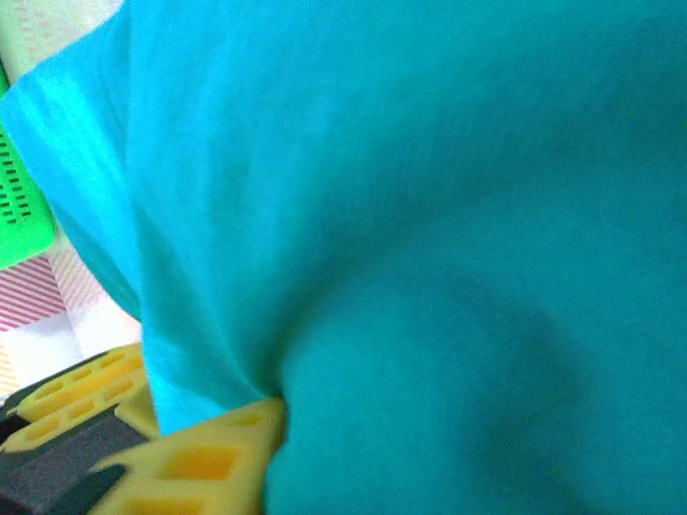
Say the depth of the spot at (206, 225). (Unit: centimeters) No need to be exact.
Approximately 9 cm.
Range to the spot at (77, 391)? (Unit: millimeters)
Approximately 159 mm.
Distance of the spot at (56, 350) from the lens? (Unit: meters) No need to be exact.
Approximately 0.61 m.
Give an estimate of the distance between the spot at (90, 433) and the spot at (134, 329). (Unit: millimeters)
Approximately 168 mm.
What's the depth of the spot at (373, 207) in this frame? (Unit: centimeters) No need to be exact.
Approximately 7 cm.
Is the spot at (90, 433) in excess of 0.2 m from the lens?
No.
